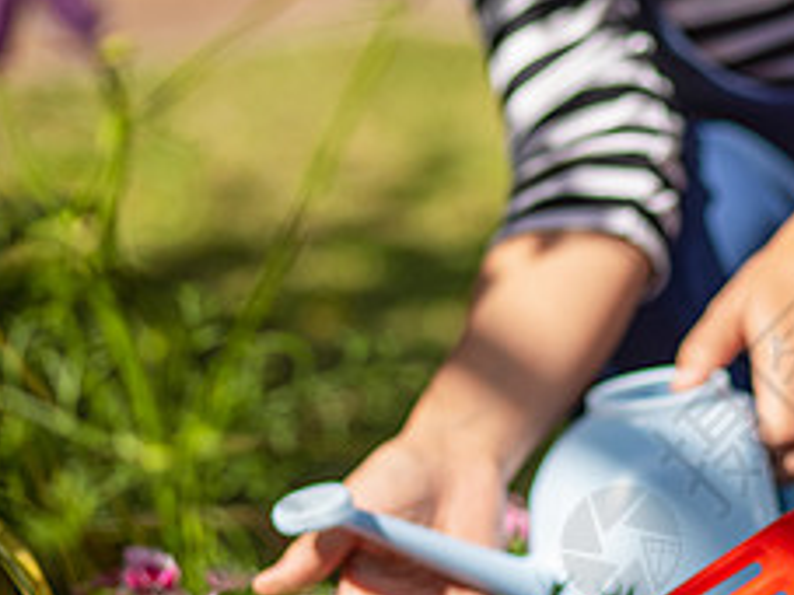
[request] So how far is the blue plastic watering can @ <603, 509> from the spot at <341, 582>, in meters? Return JSON.
[reply] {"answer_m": 0.16}
[request] Find the depth of the blue plastic watering can. Measure in meters. Return JSON.
[reply] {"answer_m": 1.61}
[request] Give me the depth of the spot at <764, 309>. Measure in meters. Return JSON.
[reply] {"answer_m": 1.68}
[request] Is the spot at <341, 582> out past 3 m from the camera? Return JSON.
[reply] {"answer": false}
[request] Estimate the distance between the camera and the spot at <725, 512>. Measure in meters. Return JSON.
[reply] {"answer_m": 1.63}
[request] distance from the spot at <764, 309> to the spot at <729, 197>, in meters? Return JSON.
[reply] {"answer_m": 0.23}
[request] What distance is the spot at <729, 197> from the camera at, in meters? Return JSON.
[reply] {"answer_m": 1.89}
